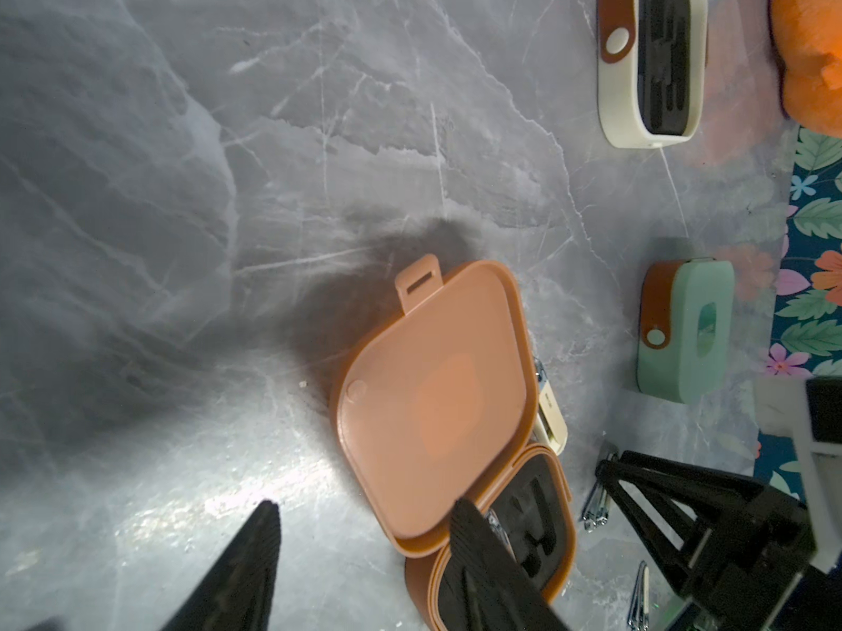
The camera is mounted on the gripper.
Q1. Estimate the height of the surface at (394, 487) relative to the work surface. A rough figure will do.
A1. 2 centimeters

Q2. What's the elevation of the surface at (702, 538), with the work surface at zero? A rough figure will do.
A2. 7 centimeters

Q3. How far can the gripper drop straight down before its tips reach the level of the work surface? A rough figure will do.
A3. 6 centimeters

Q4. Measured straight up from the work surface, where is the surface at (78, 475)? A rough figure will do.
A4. 0 centimeters

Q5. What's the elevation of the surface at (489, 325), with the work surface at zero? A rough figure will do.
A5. 2 centimeters

